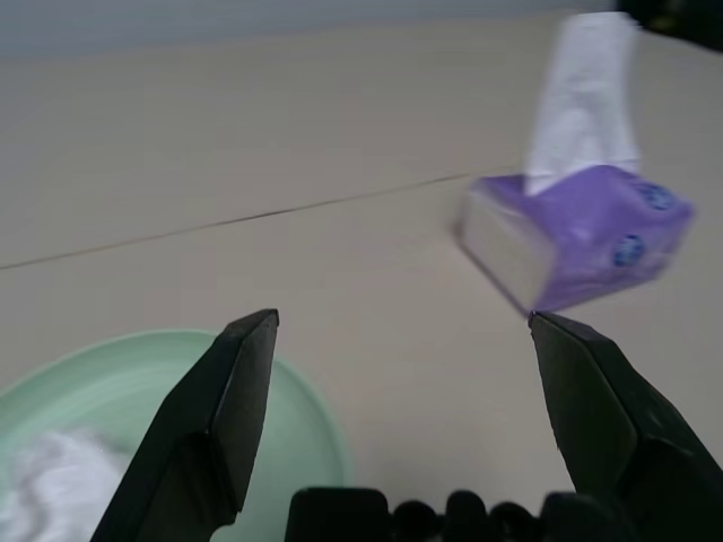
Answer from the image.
- pixel column 297, row 141 observed depth (mm): 484
- pixel column 224, row 448 observed depth (mm): 78
- pixel column 324, row 130 observed depth (mm): 506
- pixel column 294, row 376 observed depth (mm): 225
- pixel column 603, row 70 observed depth (mm): 264
- pixel column 227, row 429 observed depth (mm): 80
- pixel column 498, row 329 camera distance (mm): 291
